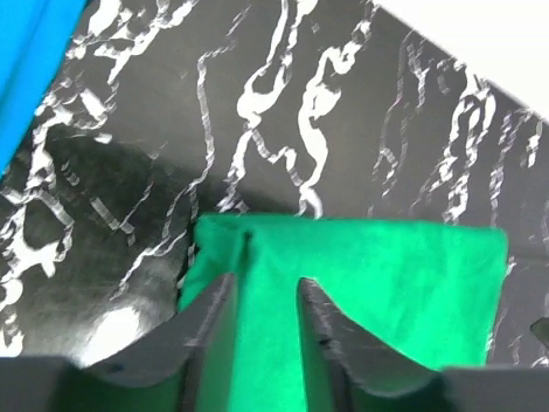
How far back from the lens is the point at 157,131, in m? Looks like 0.236 m.
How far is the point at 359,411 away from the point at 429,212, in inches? Roughly 11.8 in in a straight line.
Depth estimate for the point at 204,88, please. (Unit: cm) The depth is 24.9 cm.
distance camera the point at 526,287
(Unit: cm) It's about 38.8 cm away.
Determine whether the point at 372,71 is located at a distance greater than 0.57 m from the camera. No.
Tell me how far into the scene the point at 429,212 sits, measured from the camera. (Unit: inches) The point at 429,212 sits about 13.0 in away.
